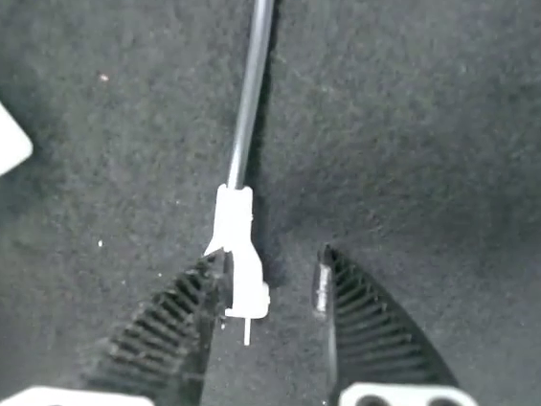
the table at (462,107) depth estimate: 11.3 cm
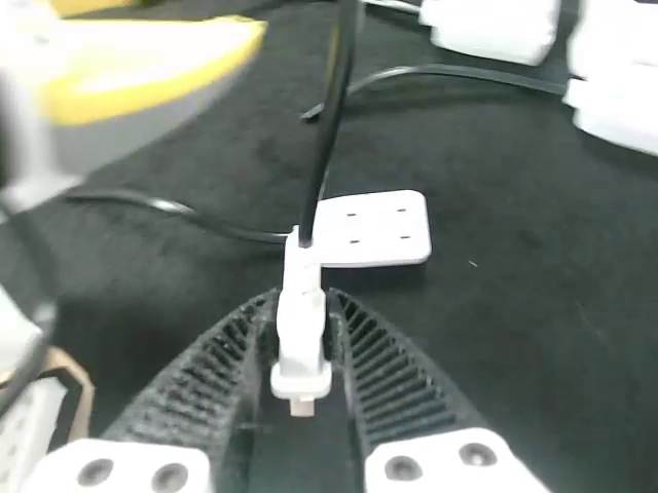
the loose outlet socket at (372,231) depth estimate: 19.6 cm
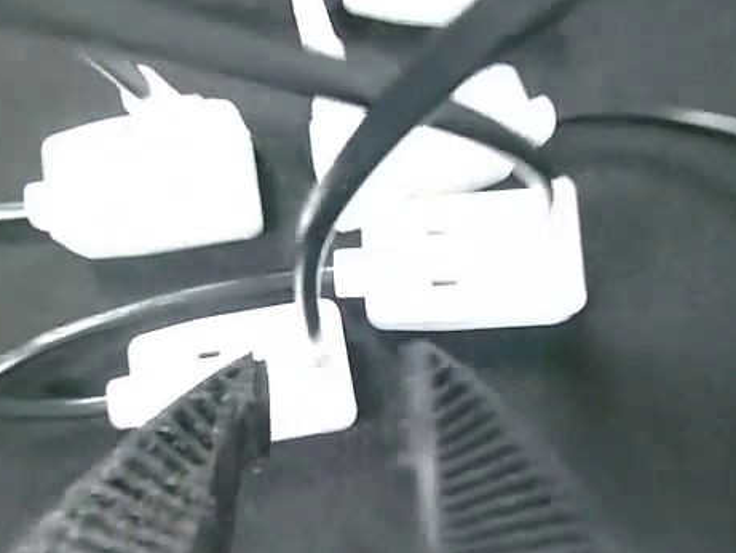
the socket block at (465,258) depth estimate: 15.7 cm
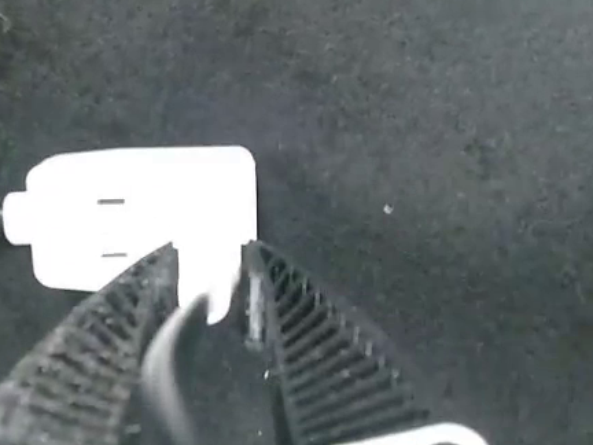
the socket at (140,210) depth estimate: 12.9 cm
